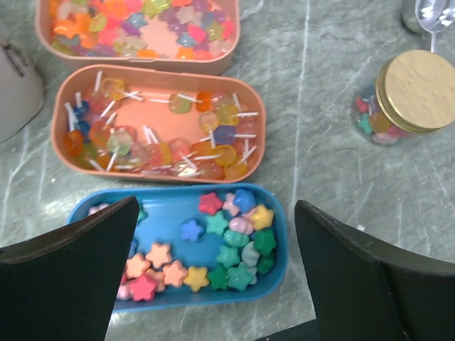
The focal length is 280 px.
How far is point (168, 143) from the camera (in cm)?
28.0
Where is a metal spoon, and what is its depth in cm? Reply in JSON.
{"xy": [435, 14], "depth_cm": 33.6}
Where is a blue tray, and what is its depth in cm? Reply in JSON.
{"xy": [169, 206], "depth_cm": 27.7}
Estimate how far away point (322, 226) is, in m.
0.107
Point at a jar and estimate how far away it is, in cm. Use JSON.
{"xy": [408, 102], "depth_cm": 26.0}
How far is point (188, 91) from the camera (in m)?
0.287
